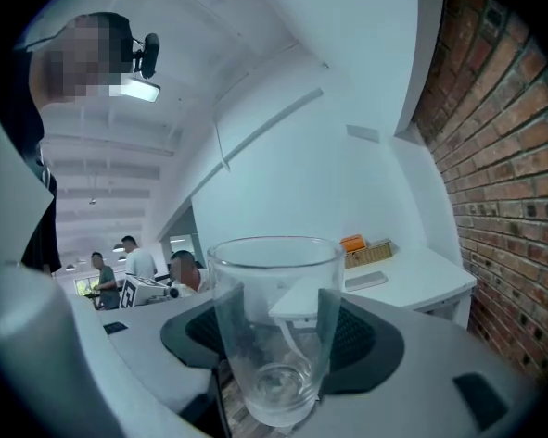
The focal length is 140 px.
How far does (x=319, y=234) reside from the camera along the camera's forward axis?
948 millimetres

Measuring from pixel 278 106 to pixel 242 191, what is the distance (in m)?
0.833

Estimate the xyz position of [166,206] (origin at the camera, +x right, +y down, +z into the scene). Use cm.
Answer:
(-218.5, -25.8, 246.6)

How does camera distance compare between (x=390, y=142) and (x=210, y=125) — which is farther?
(x=210, y=125)

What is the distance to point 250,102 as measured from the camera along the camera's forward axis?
45.89 inches

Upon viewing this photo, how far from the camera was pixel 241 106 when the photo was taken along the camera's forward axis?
123.6cm

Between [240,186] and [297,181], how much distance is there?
593mm

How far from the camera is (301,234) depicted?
102.2 centimetres

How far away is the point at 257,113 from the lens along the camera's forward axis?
113.1 centimetres

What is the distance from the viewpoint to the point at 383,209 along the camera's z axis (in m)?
0.709

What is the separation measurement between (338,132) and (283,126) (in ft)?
1.546

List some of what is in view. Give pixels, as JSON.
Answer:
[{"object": "empty glass cup", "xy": [274, 289]}]

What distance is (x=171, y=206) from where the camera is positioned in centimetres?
230.8

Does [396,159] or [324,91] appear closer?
[396,159]

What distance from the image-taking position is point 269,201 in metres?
1.161

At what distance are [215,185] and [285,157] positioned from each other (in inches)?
36.56

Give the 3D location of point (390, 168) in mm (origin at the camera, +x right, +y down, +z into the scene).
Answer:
(699, -309, 656)

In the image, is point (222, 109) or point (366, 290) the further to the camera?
point (222, 109)
